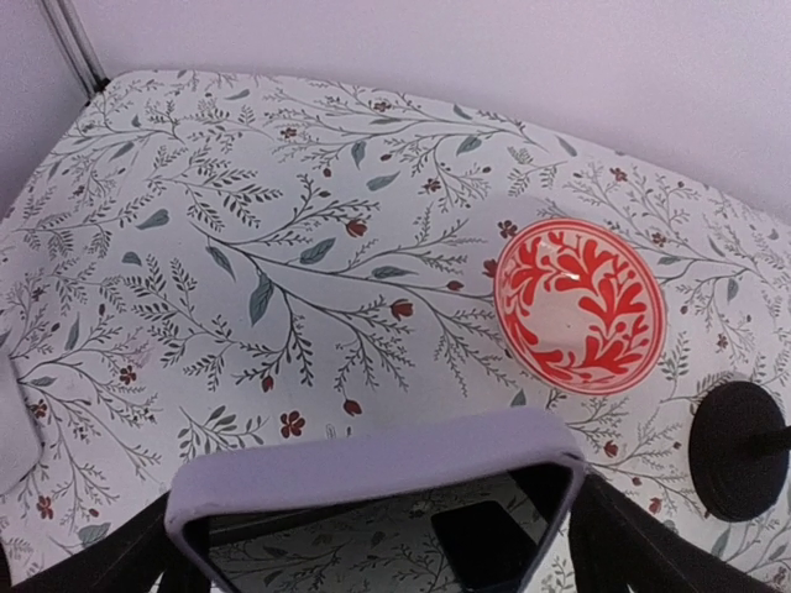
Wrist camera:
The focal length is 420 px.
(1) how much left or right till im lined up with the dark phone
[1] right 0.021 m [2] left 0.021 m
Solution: [1] right 0.021 m
